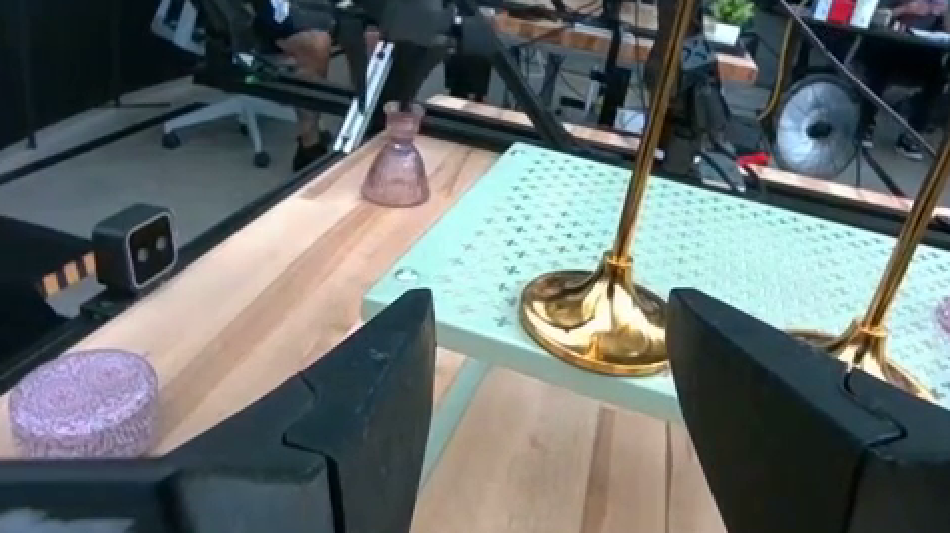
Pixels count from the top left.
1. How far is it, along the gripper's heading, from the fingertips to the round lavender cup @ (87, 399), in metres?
I'd say 0.162 m.
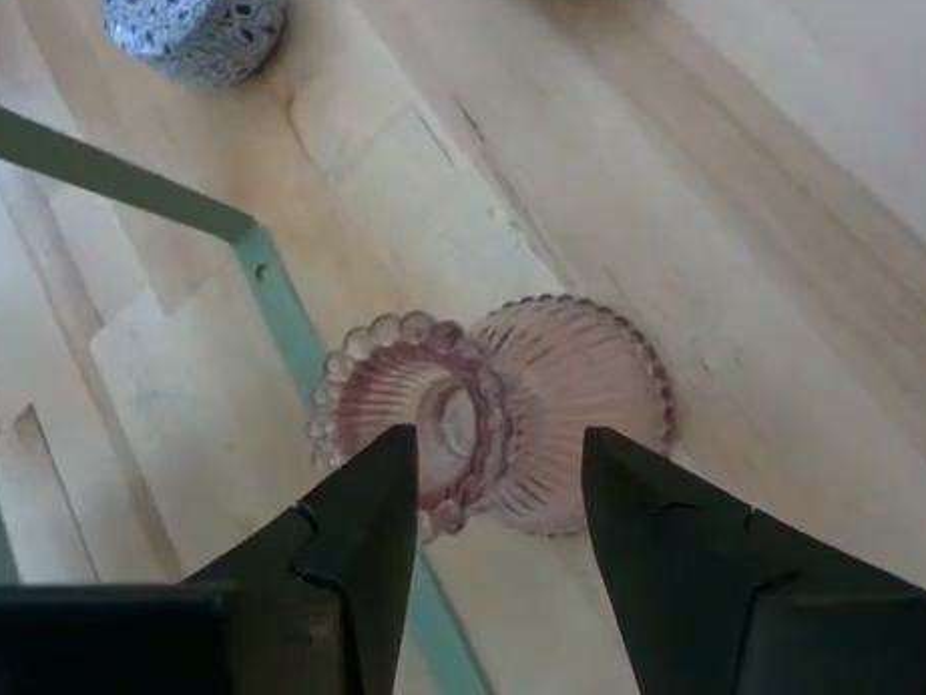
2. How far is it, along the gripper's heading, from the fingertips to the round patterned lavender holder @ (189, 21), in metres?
I'd say 0.136 m.
